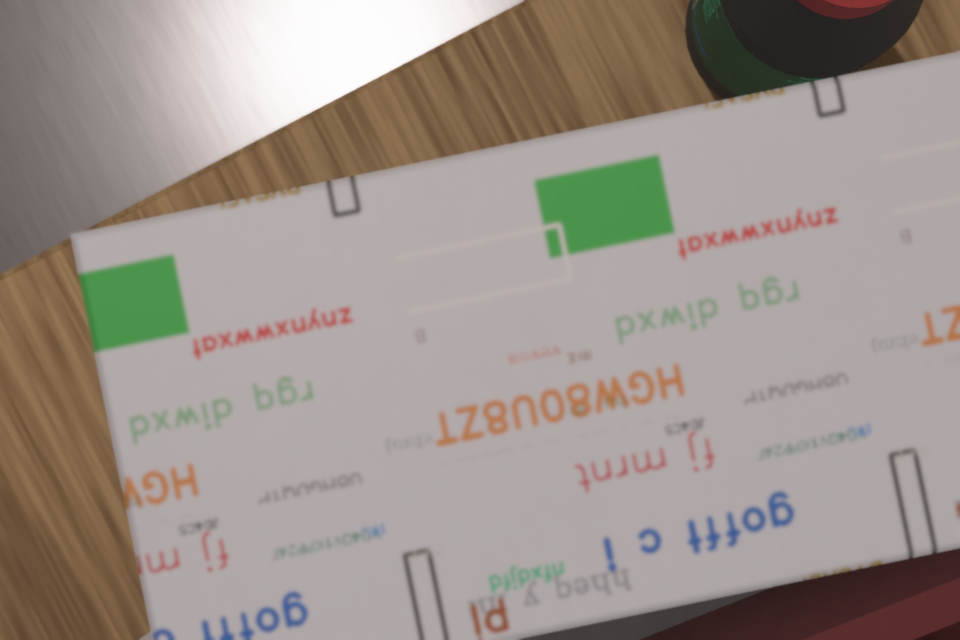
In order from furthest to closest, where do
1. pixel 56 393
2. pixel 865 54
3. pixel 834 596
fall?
pixel 56 393 > pixel 834 596 > pixel 865 54

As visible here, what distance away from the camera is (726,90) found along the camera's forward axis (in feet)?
1.582

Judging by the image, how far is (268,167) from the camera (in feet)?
1.623

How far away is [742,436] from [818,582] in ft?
0.878

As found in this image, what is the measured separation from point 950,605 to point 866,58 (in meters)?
0.124

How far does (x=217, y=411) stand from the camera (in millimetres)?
219

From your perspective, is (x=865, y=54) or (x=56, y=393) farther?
(x=56, y=393)

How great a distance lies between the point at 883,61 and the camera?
49.5cm

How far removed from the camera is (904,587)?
0.430 m

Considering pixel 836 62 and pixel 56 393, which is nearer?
pixel 836 62

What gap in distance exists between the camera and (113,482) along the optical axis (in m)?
0.494

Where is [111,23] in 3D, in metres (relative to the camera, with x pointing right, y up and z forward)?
(-0.246, 0.198, 1.241)

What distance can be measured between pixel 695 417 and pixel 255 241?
2.19 inches

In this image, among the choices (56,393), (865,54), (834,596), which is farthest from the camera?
(56,393)

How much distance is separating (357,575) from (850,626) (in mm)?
225

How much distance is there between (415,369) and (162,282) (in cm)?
3.1

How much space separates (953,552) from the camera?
44.7 centimetres

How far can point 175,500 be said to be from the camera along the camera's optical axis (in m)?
0.218

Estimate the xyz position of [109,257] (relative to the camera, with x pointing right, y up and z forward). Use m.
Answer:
(-0.044, 0.007, 0.219)

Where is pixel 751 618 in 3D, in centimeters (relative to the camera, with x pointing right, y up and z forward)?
(6.8, -7.4, 46.3)

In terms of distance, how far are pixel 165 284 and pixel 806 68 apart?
23.2 centimetres

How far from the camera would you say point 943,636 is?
1.607 ft
